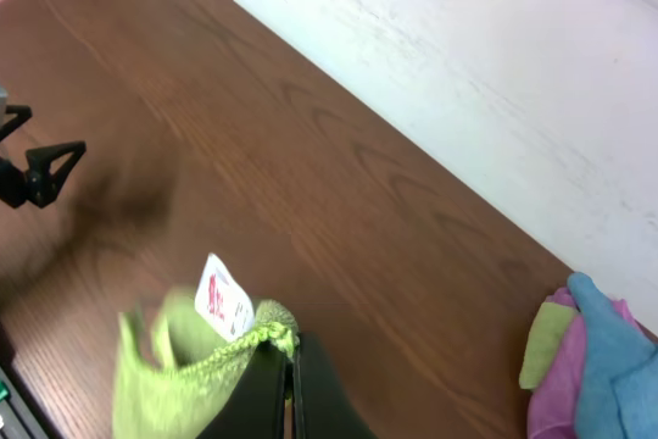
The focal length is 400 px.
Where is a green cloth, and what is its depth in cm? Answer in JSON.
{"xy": [555, 316], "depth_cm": 58.0}
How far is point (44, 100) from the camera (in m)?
0.70
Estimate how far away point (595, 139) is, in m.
0.58
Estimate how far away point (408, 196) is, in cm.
71.3
